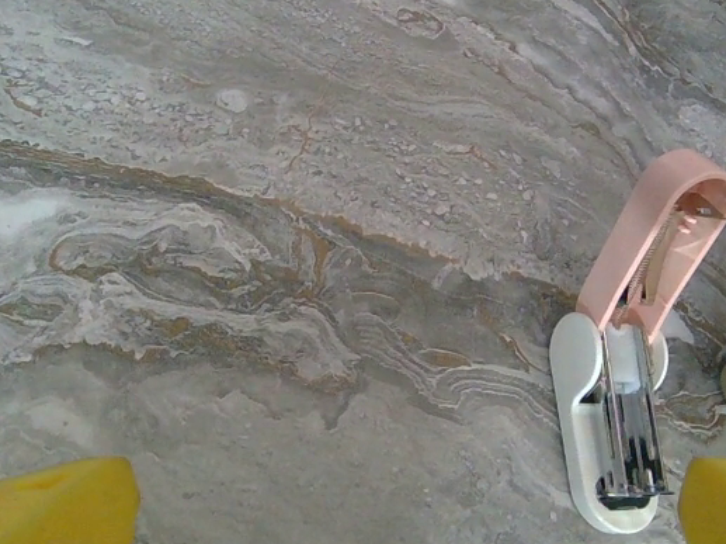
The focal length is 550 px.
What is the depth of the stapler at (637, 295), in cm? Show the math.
Real size: about 10.9 cm
Edges: (585, 518), (672, 152)
Apparent size = sqrt((672 - 585)^2 + (518 - 152)^2) = 376 px
Depth = focal length * real size / apparent size = 550 * 10.9 / 376 = 15.9 cm
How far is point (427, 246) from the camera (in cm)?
19.1
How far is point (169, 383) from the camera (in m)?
0.149
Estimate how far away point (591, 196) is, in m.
0.225
